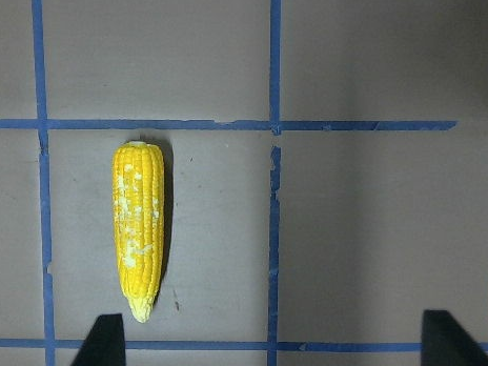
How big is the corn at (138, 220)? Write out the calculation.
Physical span ≈ 18.5 cm
Edges: (138, 142), (138, 320)
Span in pixels = 320 - 142 = 178 px
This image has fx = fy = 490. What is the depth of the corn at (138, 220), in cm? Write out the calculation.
Depth = focal length * physical span / span in pixels = 490 * 18.5 / 178 = 50.9 cm
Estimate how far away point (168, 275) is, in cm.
51.4
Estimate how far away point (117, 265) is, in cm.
49.3
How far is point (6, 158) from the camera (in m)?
0.499
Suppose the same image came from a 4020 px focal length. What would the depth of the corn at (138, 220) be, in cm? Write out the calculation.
Depth = focal length * physical span / span in pixels = 4020 * 18.5 / 178 = 417.8 cm
